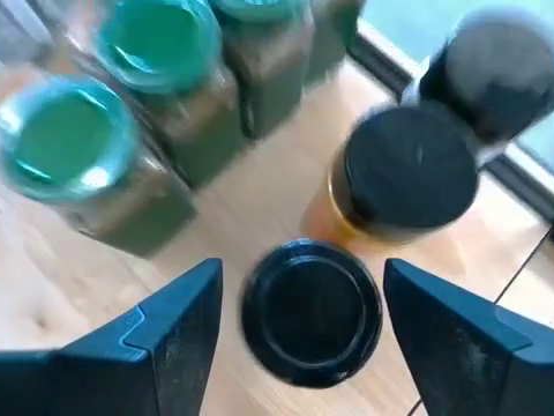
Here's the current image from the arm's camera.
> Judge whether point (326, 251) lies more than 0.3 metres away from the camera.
no
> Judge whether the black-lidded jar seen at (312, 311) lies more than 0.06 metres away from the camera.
yes
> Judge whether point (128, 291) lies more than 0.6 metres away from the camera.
no
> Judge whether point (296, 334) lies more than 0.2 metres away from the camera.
no
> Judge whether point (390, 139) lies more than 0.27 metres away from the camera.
no
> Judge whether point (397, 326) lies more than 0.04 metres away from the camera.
yes
